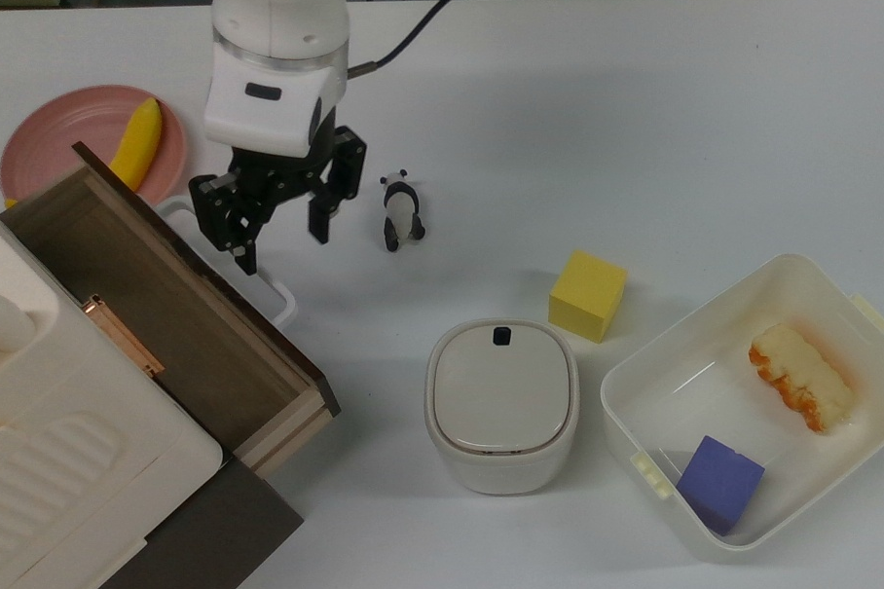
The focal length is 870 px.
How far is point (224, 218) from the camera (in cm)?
64.9
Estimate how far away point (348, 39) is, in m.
0.580
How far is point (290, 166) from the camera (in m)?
0.627
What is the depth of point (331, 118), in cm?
62.4
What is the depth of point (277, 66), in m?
0.551
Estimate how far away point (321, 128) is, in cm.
61.9
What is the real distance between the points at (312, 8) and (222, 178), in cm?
17.0
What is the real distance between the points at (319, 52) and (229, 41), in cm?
5.6
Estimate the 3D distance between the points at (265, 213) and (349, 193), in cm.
8.4
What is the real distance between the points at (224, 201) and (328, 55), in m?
0.152
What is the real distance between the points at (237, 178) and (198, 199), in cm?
3.2
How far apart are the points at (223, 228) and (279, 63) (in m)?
0.160
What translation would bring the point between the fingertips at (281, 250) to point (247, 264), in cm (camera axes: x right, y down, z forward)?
-1.6, 1.4, -3.5
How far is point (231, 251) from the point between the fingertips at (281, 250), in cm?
4.8
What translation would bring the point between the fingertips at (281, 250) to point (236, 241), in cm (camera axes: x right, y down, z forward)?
-1.7, -0.2, -5.9
